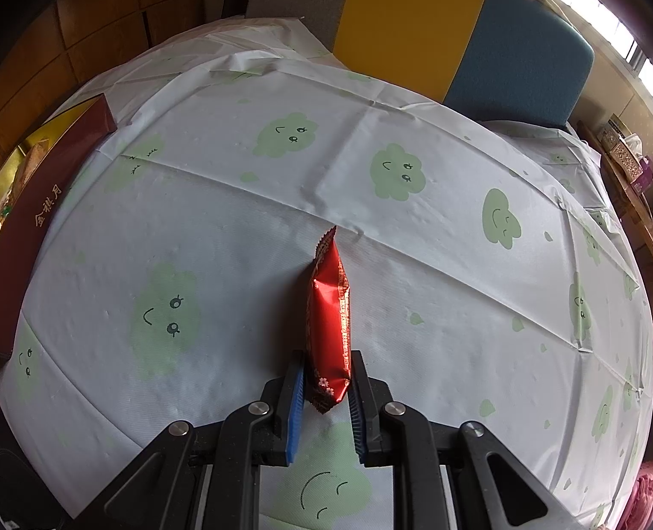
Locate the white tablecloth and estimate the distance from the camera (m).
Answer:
(417,289), 0.147 m

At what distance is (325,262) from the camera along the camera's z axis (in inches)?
4.60

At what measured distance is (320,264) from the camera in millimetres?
117

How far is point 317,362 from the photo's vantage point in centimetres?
9.9

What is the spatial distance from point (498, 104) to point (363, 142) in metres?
0.68

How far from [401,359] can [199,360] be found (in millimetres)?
104

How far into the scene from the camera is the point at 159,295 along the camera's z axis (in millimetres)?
126

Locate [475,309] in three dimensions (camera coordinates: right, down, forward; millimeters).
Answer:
(94, 26, 146)

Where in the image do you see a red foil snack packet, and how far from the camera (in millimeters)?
(329,315), 107 millimeters

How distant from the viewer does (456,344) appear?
0.13 metres

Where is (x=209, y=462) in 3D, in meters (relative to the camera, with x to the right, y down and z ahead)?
(-0.036, 0.059, 0.057)

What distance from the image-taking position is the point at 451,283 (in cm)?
15.2

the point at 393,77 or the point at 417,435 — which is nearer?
the point at 417,435

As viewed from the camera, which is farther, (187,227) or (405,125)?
(405,125)

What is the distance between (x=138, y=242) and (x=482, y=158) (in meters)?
0.30

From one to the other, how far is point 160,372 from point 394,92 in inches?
13.28

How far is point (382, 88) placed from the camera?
25.1 cm

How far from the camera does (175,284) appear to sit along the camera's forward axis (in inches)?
5.11
